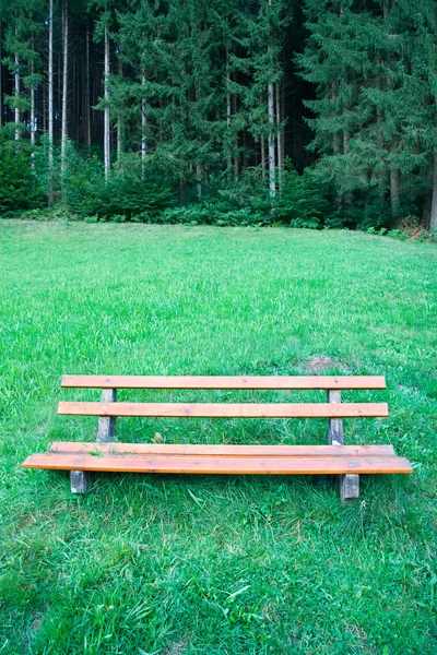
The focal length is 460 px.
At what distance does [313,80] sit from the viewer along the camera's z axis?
22312 millimetres

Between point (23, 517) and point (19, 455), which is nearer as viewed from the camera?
point (23, 517)

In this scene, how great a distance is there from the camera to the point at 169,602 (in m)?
2.12

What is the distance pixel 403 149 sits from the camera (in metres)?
18.9

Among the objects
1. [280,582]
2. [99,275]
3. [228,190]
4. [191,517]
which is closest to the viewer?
[280,582]

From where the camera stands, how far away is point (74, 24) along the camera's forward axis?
34.5 meters

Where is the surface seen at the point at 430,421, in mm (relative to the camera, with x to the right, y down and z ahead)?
(1651, 734, 3574)

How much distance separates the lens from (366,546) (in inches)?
96.1

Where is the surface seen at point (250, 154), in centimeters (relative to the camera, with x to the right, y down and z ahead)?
(198, -1063, 2823)

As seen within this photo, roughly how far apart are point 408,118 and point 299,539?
19773 mm

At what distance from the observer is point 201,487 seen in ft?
9.22

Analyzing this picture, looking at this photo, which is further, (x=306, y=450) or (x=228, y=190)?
(x=228, y=190)

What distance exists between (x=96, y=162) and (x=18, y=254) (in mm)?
13261

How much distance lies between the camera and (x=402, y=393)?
13.1ft

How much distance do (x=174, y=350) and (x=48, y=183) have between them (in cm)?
2436

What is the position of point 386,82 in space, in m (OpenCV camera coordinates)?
(7.80, -11.41, 21.41)

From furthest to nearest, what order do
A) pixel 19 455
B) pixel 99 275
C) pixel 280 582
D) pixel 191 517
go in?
pixel 99 275 > pixel 19 455 > pixel 191 517 > pixel 280 582

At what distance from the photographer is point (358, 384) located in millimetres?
3123

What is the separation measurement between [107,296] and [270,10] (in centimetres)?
2272

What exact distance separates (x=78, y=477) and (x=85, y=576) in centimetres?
61

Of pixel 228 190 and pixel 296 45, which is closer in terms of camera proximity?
pixel 228 190

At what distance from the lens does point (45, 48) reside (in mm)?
31625

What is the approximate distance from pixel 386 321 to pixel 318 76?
2030cm
